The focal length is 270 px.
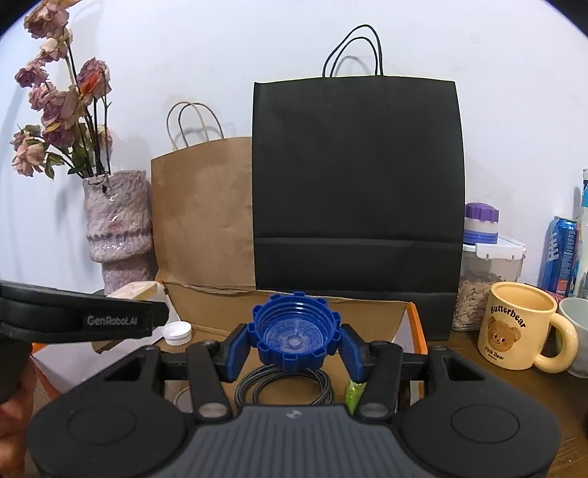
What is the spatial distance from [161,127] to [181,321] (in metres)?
0.365

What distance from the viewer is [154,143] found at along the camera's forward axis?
44.1 centimetres

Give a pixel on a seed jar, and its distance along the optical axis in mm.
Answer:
(481, 272), 292 mm

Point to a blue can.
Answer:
(560,254)

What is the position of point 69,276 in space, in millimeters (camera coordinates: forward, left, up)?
(600, 659, -31)

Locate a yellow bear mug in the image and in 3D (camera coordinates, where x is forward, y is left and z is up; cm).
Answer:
(522, 331), at (21.0, -24.4, -7.0)

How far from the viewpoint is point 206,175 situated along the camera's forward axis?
376 millimetres

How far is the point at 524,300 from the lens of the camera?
0.859 ft

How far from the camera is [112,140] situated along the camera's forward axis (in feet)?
1.496

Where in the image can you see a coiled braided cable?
(287,386)

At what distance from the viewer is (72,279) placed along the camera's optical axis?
0.598 metres

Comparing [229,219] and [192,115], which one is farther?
[192,115]

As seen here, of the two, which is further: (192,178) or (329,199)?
(192,178)

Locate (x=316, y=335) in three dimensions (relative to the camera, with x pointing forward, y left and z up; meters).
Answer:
(0.147, -0.012, -0.038)

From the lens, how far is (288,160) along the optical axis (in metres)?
0.302

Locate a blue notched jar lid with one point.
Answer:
[295,335]

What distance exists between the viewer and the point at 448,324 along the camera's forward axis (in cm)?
30.4

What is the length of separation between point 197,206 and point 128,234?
5.34 inches

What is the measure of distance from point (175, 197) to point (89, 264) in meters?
0.392

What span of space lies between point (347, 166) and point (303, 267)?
13.0 cm

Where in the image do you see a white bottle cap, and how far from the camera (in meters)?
[177,333], 0.319 meters

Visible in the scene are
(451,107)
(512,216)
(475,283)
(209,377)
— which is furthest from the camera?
(512,216)

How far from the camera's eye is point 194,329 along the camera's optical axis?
0.361 meters
